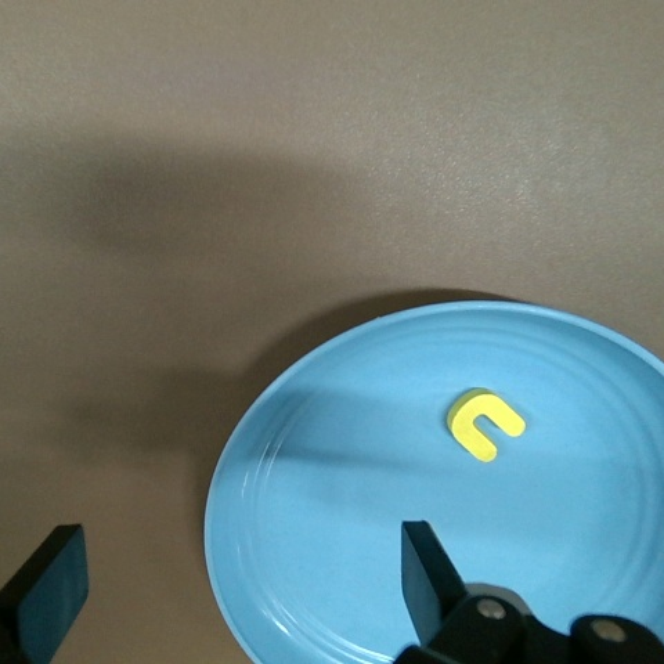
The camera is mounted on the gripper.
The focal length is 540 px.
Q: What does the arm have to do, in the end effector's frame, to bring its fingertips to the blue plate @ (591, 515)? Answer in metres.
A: right: 0.139 m, then down: 0.021 m, then forward: 0.050 m
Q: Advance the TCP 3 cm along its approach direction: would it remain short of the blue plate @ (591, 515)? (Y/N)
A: Y
